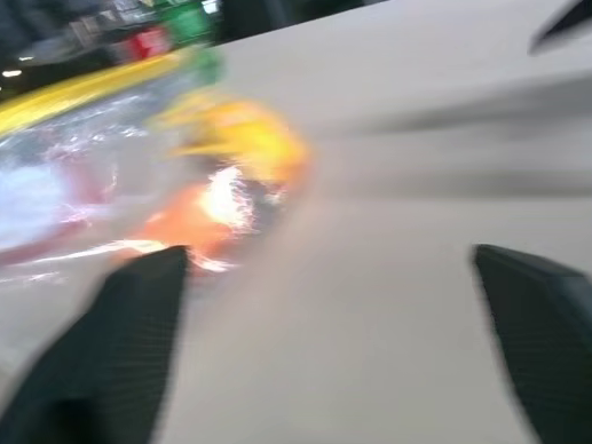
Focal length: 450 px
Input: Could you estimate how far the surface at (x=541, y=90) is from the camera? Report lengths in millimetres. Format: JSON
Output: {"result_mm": 270}
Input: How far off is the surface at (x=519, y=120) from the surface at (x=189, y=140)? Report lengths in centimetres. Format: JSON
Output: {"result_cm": 18.4}
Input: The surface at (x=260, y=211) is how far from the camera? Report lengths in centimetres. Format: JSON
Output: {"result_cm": 24.8}
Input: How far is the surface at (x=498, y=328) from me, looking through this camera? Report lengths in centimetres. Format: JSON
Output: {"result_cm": 9.3}
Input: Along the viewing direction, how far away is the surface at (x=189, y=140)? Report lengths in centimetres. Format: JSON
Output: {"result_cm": 25.0}
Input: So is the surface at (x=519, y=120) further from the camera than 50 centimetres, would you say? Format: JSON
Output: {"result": false}
